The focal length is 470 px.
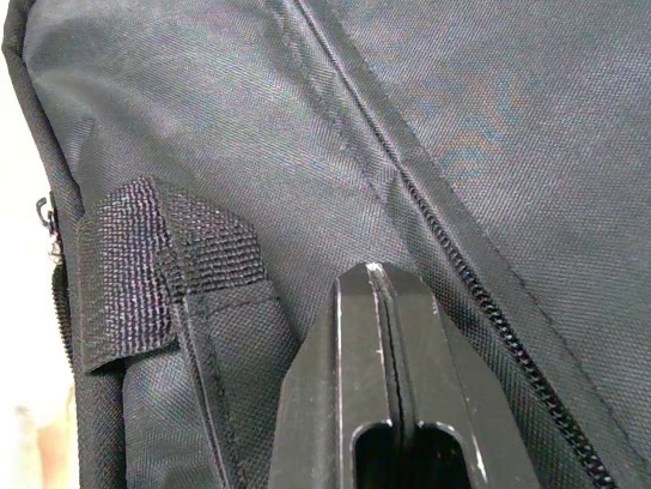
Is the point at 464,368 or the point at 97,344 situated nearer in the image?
the point at 464,368

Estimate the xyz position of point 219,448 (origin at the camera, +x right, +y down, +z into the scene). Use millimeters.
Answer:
(-19, 36, 83)

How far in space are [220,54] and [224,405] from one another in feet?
0.313

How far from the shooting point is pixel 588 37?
0.369 feet

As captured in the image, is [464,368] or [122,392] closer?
[464,368]

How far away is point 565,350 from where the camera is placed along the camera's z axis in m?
0.083

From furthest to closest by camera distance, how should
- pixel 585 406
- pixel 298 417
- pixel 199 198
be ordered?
pixel 199 198 > pixel 585 406 > pixel 298 417

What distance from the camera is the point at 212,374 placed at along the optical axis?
88 millimetres

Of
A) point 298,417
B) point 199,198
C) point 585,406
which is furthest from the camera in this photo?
point 199,198

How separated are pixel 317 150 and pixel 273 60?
34mm

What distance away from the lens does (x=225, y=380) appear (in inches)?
3.48

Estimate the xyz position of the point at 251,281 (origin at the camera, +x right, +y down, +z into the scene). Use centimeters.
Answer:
(-1.5, 0.8, 9.9)

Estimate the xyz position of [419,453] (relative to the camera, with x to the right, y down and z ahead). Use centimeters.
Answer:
(1.2, 2.7, 6.1)

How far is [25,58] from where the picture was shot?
0.522 feet

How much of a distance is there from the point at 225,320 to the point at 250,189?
3.4cm

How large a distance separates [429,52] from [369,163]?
0.109ft

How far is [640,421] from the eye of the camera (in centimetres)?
8.0

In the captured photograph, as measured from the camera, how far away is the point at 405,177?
106 mm

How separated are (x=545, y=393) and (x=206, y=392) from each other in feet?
0.198

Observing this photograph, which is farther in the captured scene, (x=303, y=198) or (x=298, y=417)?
(x=303, y=198)

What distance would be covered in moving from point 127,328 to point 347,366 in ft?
0.183

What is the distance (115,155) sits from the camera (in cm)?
12.8

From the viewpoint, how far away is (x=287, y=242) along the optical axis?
0.109 meters
